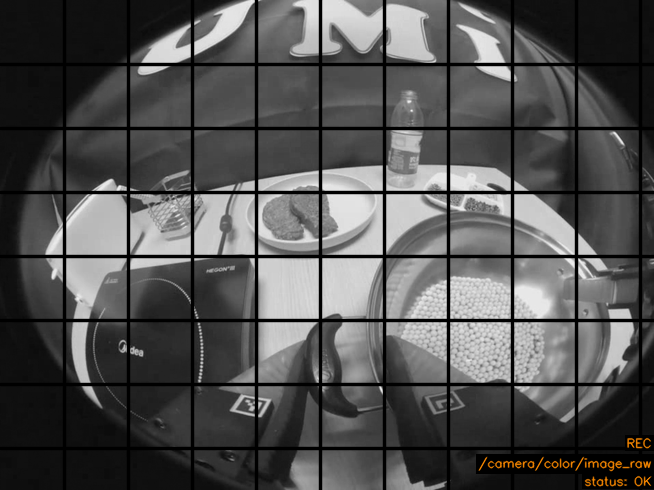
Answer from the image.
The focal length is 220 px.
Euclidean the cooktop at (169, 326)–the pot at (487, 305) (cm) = 33.8
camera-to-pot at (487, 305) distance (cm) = 18.9
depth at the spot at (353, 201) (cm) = 38.0
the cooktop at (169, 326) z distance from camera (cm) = 15.7
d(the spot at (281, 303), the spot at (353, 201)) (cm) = 23.9
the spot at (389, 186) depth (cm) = 41.9
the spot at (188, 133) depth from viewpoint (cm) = 37.0
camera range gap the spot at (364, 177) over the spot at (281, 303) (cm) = 21.6
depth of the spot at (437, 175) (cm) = 40.2
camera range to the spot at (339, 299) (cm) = 24.0
